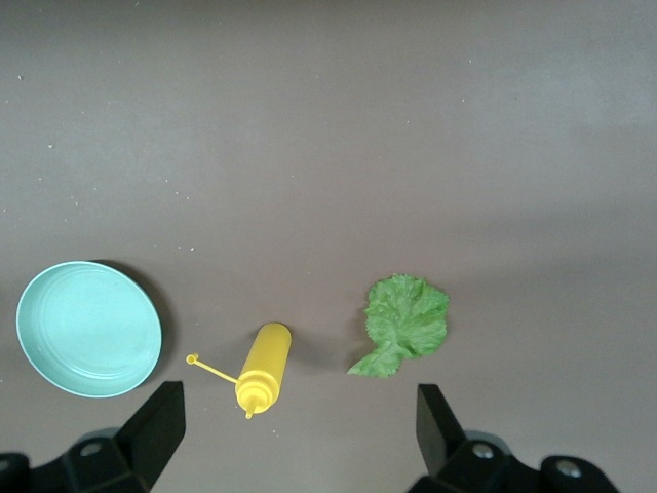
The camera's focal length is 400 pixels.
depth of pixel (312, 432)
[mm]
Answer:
589
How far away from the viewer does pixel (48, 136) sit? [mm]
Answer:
512
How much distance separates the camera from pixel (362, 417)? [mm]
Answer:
581
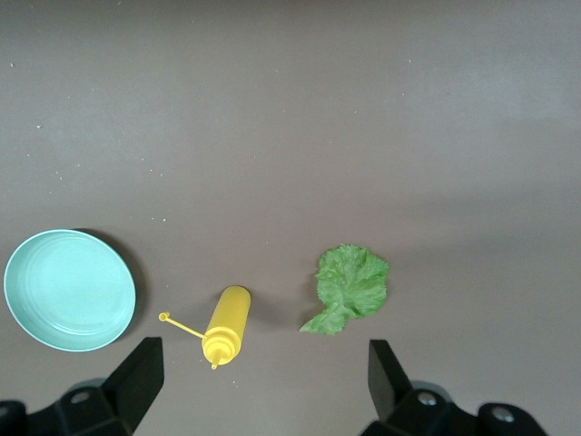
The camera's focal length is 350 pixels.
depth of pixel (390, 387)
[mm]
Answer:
115
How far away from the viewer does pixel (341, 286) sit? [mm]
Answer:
547
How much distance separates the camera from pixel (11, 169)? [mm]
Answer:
523
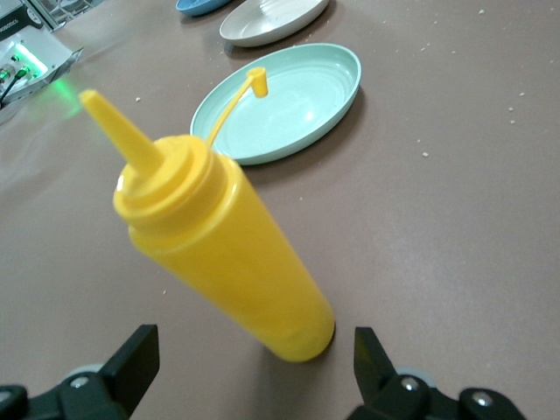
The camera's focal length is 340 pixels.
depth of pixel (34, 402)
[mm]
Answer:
103
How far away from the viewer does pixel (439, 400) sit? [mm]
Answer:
103
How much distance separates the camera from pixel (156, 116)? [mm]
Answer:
508
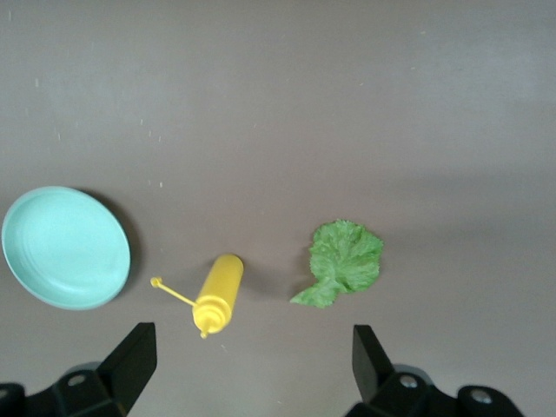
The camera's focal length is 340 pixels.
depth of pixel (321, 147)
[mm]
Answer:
491
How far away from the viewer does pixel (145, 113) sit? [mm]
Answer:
486
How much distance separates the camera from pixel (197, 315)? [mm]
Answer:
396
